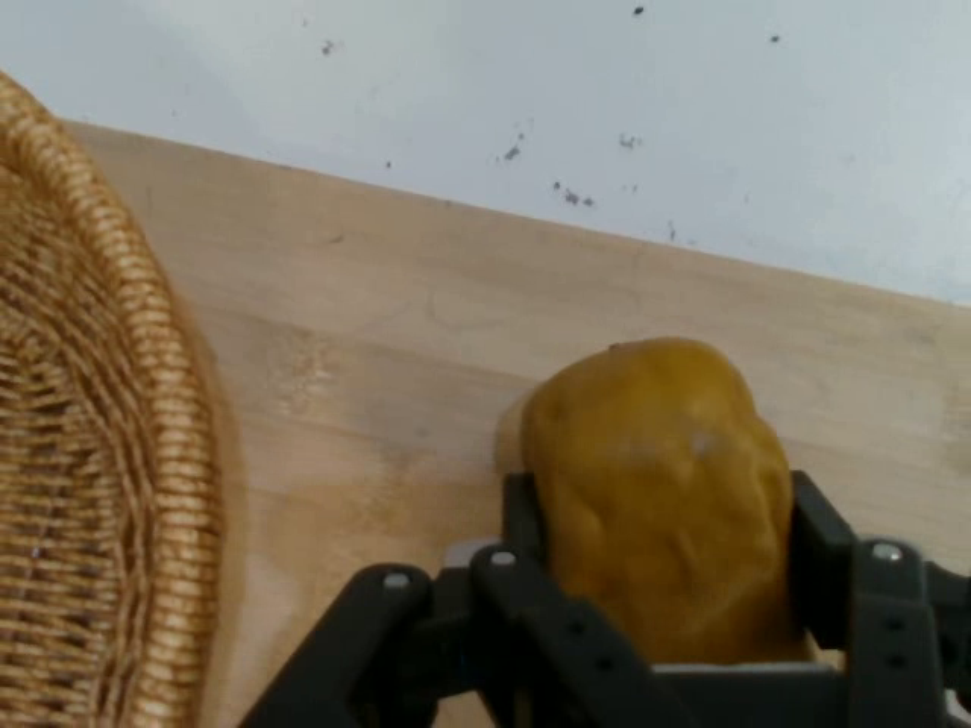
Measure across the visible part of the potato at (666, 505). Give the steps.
True span ≈ 4.4 cm
Edge pixels: (546, 520), (793, 491)
Span in pixels = √((793 − 546)² + (520 − 491)²) = 249 px
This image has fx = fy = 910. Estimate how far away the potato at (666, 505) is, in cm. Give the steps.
Distance from the camera = focal length × true span ÷ span in pixels = 910 × 4.4 ÷ 249 = 16.1 cm
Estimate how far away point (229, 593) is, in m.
0.231
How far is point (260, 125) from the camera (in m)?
0.288
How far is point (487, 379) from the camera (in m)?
0.242
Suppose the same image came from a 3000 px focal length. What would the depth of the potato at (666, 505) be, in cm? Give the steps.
Distance from the camera = focal length × true span ÷ span in pixels = 3000 × 4.4 ÷ 249 = 53.0 cm
